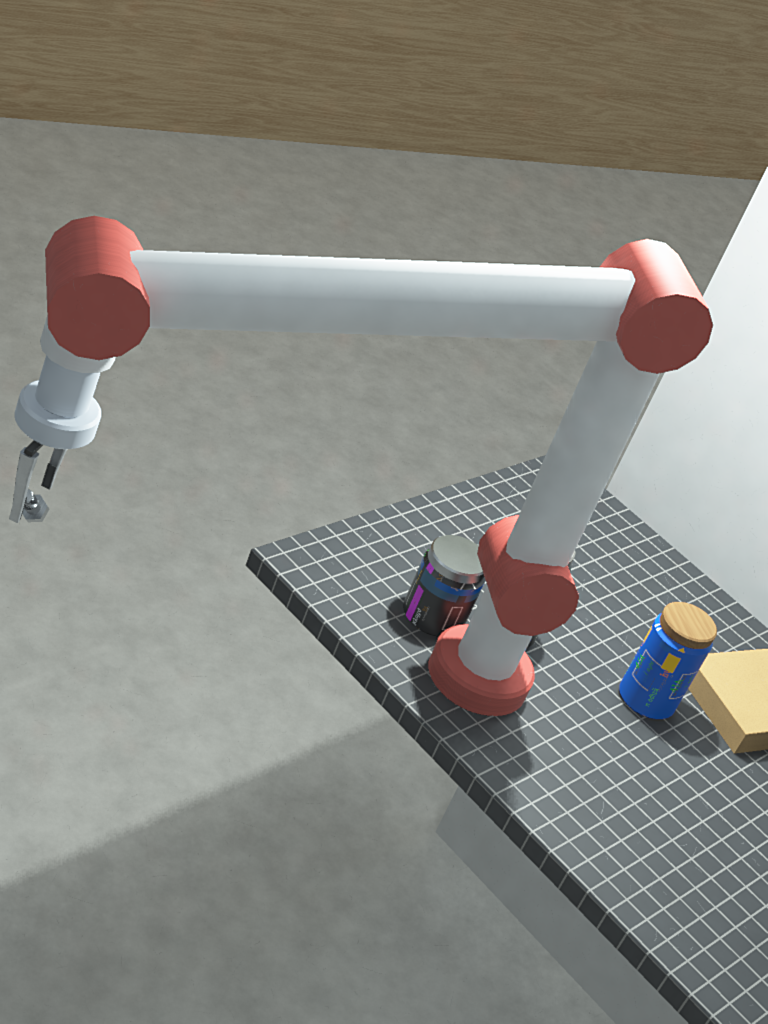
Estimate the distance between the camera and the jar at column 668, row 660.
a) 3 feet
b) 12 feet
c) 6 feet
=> c)
